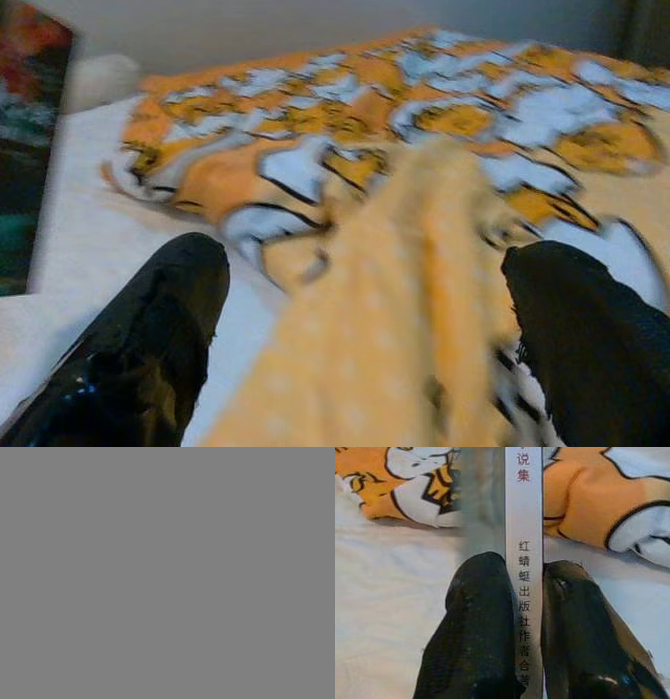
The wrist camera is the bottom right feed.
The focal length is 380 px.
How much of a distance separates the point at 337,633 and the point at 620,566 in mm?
274

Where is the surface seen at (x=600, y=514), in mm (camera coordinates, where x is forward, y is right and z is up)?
(352, 91, 54)

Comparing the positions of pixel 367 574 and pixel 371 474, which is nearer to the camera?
pixel 367 574

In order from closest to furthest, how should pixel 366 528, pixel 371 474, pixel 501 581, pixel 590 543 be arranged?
pixel 501 581
pixel 590 543
pixel 366 528
pixel 371 474

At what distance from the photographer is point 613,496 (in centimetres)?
34.8

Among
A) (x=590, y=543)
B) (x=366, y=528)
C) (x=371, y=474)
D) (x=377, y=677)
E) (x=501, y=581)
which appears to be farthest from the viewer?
(x=371, y=474)

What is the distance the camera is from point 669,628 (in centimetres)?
30.3

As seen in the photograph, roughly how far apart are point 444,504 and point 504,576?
14.02 inches

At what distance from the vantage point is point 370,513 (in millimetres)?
497

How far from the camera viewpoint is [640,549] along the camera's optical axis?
345 millimetres

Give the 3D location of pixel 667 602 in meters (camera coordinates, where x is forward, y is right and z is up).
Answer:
(0.321, 0.137, -0.024)

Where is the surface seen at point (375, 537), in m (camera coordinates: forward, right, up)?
(0.471, -0.159, 0.044)

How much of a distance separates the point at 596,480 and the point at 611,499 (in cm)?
2.6

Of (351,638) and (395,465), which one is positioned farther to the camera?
(395,465)

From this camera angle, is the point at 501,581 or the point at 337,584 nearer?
the point at 501,581

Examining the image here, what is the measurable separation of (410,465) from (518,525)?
0.550 m

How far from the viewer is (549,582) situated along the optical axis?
0.274ft

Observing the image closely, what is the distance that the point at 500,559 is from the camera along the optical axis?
0.090 metres

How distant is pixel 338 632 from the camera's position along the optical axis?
36.2 cm

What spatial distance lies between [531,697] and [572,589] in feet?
0.101

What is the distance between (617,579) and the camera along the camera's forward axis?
1.148 feet

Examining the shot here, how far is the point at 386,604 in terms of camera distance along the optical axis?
380 mm

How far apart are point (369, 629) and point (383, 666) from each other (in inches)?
1.90
